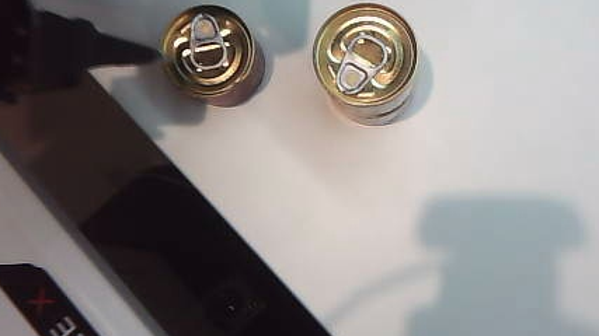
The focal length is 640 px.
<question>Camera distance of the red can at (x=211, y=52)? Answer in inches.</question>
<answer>Close to 14.4 in.</answer>
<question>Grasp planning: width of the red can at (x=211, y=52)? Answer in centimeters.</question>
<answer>The red can at (x=211, y=52): about 6.3 cm.</answer>
